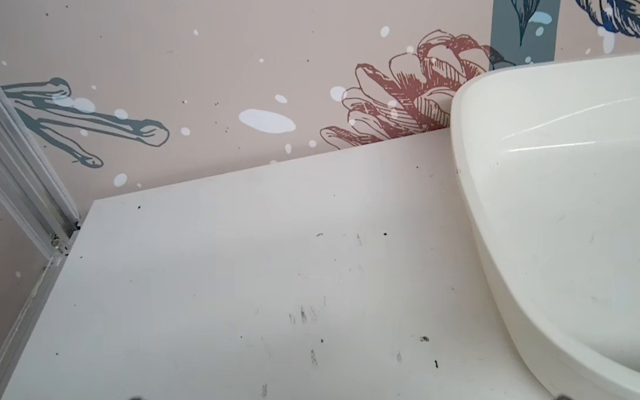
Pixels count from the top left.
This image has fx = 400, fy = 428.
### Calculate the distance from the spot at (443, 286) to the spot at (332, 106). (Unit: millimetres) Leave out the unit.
247

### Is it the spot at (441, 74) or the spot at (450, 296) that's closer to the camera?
spot at (450, 296)

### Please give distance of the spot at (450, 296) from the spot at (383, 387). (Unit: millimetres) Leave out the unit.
87

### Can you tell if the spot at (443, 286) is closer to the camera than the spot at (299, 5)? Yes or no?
Yes

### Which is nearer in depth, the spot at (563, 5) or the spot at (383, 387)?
spot at (383, 387)

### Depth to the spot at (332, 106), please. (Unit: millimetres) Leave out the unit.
477

